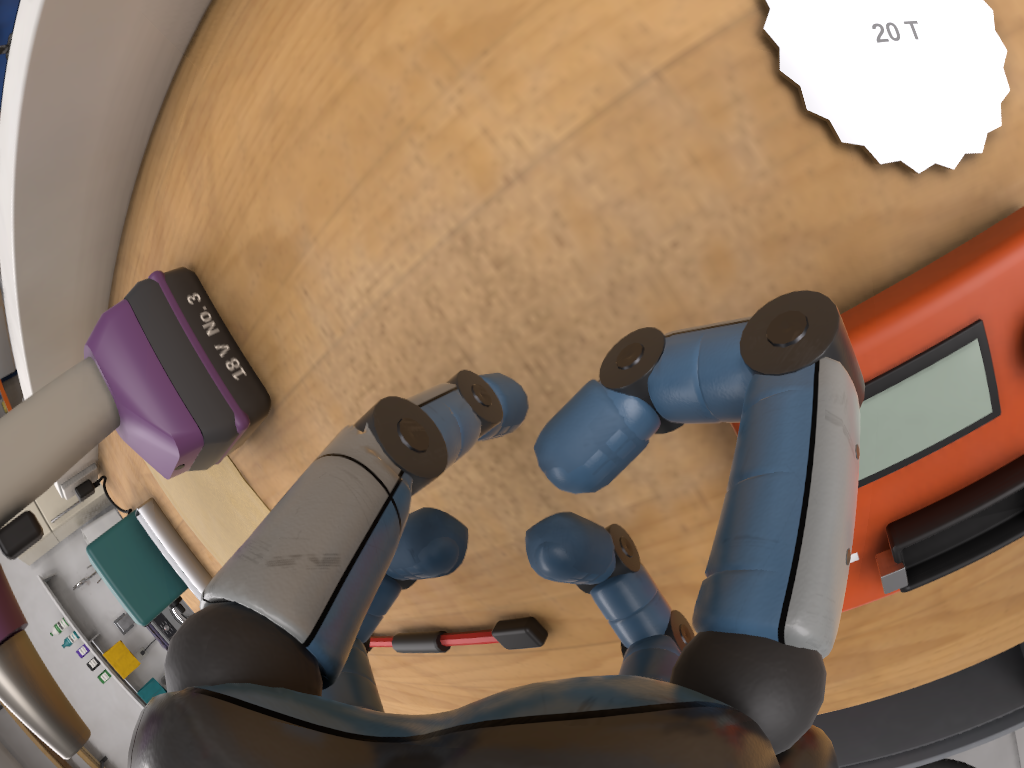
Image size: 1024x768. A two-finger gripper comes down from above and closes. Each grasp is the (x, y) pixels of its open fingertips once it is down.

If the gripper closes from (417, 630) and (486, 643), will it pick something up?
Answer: No

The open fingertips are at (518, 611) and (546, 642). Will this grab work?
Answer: No

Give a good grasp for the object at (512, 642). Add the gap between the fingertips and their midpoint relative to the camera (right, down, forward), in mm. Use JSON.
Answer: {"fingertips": [[446, 620], [474, 648]], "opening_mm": 30, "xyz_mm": [-33, 162, 270]}

